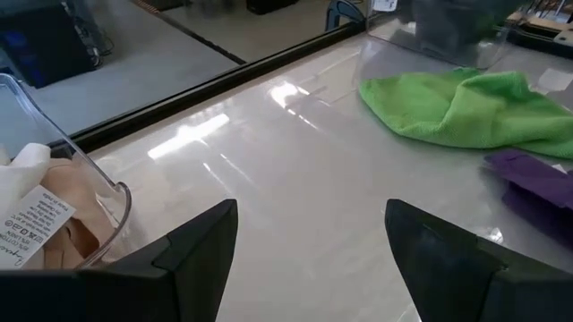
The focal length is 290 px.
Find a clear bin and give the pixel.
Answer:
(90, 180)

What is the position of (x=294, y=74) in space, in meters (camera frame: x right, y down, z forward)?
(0.009, -0.142, 0.462)

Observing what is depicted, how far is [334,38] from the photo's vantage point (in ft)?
1.796

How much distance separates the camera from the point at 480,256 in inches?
2.56

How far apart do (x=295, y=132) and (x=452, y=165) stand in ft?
0.584

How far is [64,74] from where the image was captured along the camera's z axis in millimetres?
2347

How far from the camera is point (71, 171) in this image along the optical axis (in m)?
0.240

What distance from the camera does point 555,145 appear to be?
0.296m

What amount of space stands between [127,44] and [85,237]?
3.273 meters

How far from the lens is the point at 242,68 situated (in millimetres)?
454

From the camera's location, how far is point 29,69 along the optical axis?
2182 millimetres

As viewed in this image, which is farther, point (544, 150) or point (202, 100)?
point (202, 100)

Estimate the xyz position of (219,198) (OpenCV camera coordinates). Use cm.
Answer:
(-6.8, 3.4, 28.6)

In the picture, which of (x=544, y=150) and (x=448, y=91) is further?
(x=448, y=91)

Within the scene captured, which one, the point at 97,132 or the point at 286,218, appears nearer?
the point at 286,218

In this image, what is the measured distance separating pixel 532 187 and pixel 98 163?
43.4 cm

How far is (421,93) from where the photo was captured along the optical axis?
0.362 m

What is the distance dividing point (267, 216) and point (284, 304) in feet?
0.263
